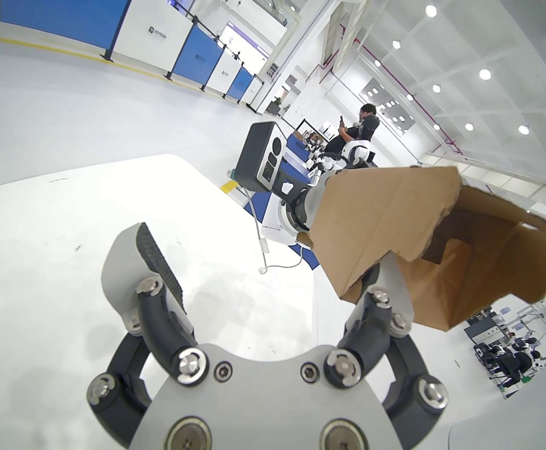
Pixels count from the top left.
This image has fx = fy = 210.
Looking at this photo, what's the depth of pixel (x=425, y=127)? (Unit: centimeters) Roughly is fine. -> 584
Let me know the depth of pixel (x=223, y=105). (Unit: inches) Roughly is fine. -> 191
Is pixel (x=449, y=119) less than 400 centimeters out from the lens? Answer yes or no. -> No
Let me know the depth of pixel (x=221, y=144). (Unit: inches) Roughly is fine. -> 123
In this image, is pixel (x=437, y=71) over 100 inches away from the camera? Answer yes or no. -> Yes
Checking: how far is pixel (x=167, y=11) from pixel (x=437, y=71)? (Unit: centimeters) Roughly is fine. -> 557
